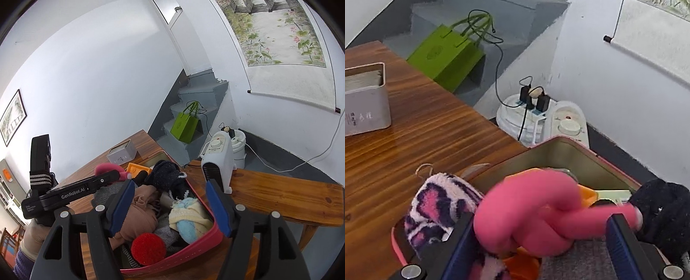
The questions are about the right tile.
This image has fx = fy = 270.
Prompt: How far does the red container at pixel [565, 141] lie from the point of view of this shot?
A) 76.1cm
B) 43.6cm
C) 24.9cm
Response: C

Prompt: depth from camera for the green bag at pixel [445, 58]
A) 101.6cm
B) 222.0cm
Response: A

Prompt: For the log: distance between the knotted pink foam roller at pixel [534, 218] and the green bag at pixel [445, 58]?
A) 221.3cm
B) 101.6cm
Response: B

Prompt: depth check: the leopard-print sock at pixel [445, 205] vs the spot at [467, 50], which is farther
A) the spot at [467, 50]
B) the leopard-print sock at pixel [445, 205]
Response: A

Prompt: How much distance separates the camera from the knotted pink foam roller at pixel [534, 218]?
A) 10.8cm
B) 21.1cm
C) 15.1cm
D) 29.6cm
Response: A

